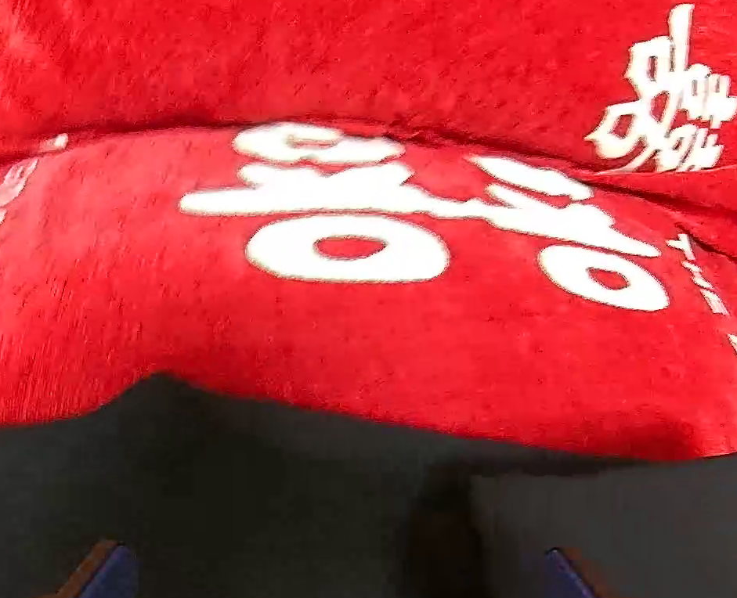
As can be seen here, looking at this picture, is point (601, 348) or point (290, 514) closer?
point (290, 514)

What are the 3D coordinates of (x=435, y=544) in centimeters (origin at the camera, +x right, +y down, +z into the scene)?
(2.7, 9.3, 16.7)

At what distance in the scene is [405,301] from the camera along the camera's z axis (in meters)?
0.271

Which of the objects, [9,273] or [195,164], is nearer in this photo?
[9,273]

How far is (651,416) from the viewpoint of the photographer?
10.15 inches

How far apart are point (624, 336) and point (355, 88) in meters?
0.262

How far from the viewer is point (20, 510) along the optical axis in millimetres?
141

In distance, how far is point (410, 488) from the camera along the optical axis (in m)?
0.178

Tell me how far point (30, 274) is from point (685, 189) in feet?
1.884

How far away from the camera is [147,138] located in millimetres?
356

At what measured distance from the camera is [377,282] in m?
0.277

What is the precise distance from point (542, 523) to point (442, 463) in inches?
2.00

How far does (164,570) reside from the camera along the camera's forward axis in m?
0.141

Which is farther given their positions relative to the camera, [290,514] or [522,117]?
[522,117]

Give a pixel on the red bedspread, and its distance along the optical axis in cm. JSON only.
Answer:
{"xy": [331, 12], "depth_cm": 29.7}

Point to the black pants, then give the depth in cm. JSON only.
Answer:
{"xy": [253, 520], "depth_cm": 15.9}

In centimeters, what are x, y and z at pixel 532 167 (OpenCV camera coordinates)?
(14.9, -12.6, 41.7)

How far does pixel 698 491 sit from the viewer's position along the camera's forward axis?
168 mm

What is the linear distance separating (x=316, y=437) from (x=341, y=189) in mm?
203
